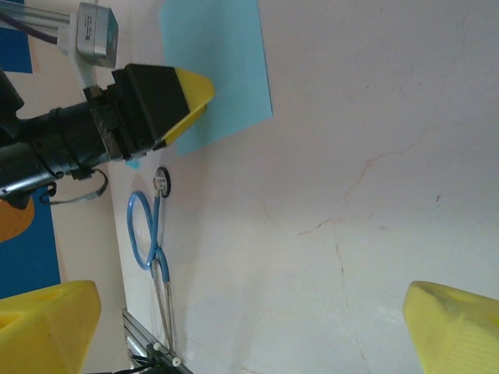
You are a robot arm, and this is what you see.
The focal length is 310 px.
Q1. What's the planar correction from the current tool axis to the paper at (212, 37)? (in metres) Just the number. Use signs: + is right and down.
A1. (-0.040, -0.069)

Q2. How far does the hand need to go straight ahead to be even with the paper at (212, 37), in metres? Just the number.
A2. 0.274

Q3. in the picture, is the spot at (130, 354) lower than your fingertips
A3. yes

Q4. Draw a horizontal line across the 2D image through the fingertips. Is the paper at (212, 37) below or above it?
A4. above

